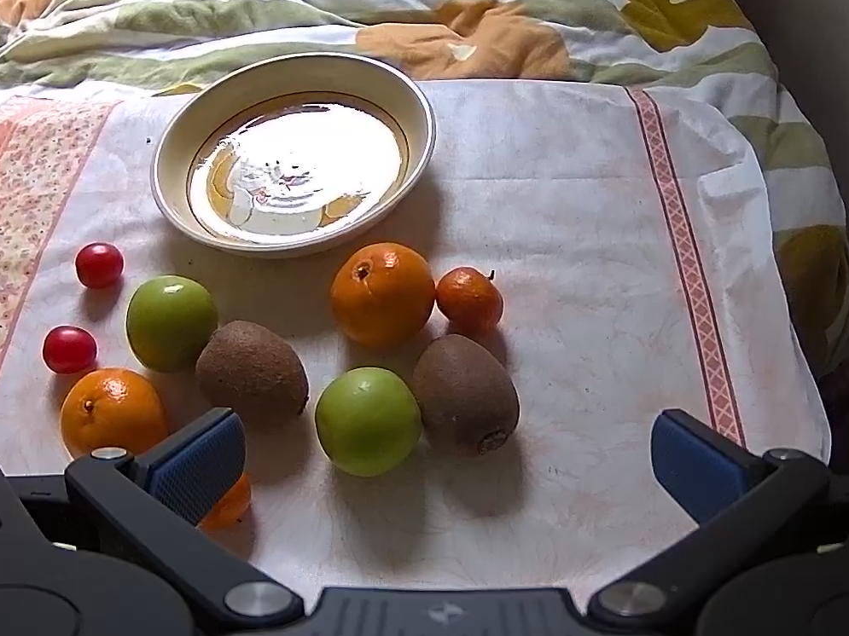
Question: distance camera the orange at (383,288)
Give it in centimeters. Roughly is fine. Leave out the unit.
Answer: 34

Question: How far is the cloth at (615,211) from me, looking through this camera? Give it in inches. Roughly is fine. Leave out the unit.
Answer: 17

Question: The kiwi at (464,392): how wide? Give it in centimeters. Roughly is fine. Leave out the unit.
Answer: 5

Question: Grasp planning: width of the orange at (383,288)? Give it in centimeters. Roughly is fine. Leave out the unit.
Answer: 6

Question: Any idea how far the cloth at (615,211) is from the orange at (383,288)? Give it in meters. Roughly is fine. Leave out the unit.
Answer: 0.18

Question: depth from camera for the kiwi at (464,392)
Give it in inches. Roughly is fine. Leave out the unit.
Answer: 12

